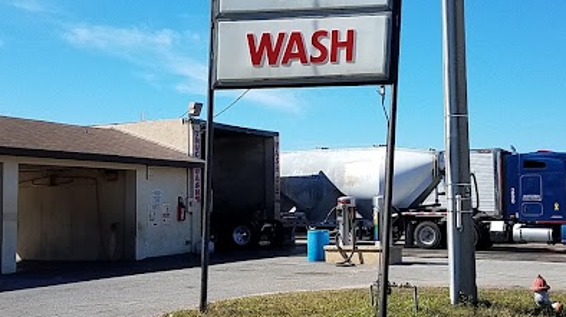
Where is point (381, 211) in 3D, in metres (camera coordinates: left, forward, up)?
(-2.95, 23.70, -1.59)

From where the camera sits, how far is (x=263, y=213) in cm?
2959

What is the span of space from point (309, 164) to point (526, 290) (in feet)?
64.5

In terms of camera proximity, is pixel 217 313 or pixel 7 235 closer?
pixel 217 313

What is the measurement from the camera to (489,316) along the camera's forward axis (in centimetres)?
1032

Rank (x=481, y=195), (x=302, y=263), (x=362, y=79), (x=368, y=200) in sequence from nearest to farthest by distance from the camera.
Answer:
(x=362, y=79) → (x=302, y=263) → (x=481, y=195) → (x=368, y=200)

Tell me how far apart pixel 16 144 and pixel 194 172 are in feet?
27.0

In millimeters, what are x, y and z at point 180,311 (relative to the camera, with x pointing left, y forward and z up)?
(1505, 11815, -2258)

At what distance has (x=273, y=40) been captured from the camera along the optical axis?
11449 millimetres

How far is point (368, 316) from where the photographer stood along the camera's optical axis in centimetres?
1051

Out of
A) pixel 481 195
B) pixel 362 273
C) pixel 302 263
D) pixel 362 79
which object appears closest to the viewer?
pixel 362 79

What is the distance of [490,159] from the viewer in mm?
26059

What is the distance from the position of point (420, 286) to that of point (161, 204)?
1228 cm

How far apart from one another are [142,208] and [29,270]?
4255mm

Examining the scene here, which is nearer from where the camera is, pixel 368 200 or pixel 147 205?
pixel 147 205

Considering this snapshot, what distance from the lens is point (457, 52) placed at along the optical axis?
1134cm

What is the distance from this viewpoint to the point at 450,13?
11.4m

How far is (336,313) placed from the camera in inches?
433

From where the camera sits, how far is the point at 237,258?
80.2 ft

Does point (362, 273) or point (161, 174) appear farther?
point (161, 174)

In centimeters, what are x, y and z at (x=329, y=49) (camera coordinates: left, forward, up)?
(-66, 1116, 154)

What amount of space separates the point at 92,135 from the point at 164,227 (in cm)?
386

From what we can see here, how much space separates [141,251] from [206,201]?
44.1 feet
